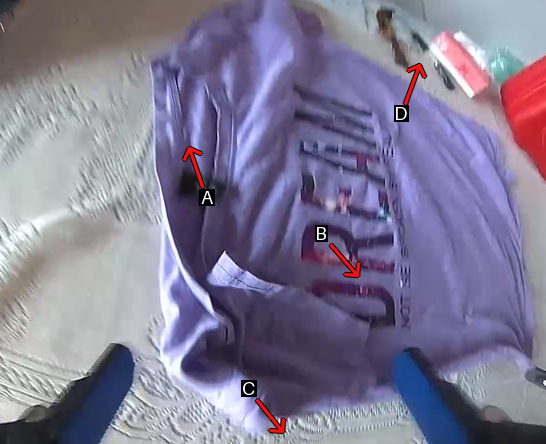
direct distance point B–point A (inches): 6.6
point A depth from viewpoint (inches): 8.9
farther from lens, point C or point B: point B
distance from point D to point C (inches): 20.1
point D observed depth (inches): 16.4
